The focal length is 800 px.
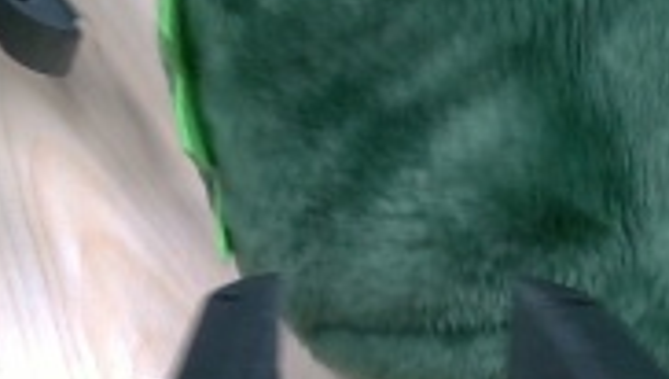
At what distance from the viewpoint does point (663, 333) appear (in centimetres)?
12.0

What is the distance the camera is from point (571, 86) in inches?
5.54

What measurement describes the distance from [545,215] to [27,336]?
123mm

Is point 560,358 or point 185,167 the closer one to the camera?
point 560,358

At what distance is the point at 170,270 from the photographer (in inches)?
7.63

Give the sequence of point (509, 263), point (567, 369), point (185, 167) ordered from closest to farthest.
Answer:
point (567, 369), point (509, 263), point (185, 167)

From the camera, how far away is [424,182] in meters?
0.140

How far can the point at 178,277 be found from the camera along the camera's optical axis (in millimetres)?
192

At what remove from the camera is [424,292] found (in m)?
0.136

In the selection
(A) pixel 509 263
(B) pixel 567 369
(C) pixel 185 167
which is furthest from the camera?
(C) pixel 185 167

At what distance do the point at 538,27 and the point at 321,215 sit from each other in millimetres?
49

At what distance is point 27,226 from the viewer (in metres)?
0.210

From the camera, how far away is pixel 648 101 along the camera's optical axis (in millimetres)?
140

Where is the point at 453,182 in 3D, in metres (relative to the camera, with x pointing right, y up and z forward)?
(0.020, 0.001, 0.138)

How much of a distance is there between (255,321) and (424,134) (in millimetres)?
63

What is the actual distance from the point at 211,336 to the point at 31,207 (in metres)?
0.146

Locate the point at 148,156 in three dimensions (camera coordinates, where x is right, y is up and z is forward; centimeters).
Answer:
(-5.1, 0.9, 22.1)

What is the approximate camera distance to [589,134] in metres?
0.139

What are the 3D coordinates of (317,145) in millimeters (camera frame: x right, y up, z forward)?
(-3, 8, 145)

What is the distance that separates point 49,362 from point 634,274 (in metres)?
0.128

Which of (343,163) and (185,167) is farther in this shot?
(185,167)

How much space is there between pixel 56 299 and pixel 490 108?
0.115 meters
